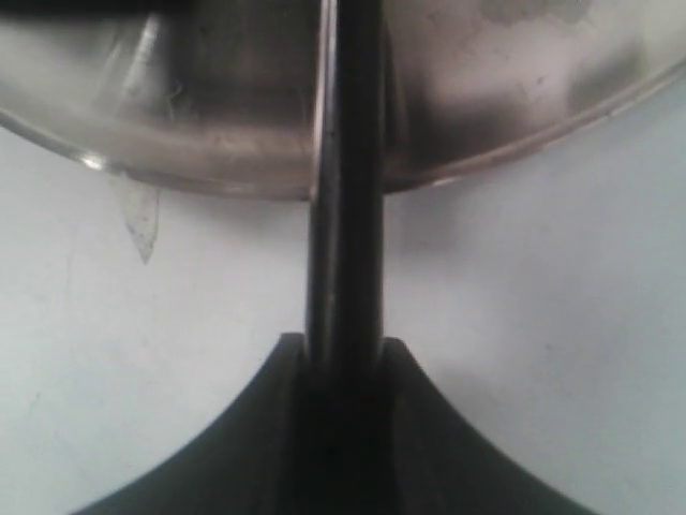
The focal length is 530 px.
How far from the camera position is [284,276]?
0.131 metres

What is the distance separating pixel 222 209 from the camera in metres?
0.131

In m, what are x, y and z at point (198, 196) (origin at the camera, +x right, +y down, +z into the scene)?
(-0.035, -0.009, 0.131)

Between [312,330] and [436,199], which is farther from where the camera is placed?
[436,199]

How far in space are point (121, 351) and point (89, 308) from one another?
14 millimetres

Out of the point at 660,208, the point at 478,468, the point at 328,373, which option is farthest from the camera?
the point at 660,208

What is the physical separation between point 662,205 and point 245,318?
0.101m

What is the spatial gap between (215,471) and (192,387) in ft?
0.245

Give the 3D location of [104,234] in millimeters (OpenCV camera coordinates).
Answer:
(-61, 0, 136)

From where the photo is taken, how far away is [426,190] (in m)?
0.125

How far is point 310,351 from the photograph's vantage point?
0.100 metres

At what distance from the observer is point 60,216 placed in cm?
13.7

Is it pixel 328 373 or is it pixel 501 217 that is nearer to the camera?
pixel 328 373

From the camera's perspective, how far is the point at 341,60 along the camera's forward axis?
10.3 cm

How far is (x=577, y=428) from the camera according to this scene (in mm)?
129

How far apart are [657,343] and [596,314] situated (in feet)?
0.050

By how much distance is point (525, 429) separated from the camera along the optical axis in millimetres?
131

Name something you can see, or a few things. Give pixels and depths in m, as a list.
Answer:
- plate (515,117): 0.118 m
